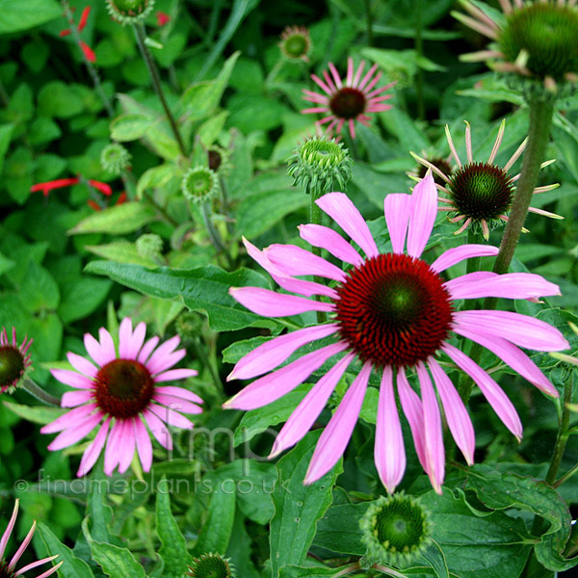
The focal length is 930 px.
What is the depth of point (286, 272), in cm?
32.3
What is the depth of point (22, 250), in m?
0.59
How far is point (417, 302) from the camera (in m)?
0.32
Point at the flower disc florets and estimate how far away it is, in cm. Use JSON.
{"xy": [395, 529], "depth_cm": 31.8}
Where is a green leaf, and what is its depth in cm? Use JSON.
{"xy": [191, 290], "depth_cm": 36.4}
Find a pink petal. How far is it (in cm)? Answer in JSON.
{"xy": [432, 430], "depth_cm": 29.9}
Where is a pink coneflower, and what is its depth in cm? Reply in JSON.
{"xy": [389, 335], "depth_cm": 31.9}
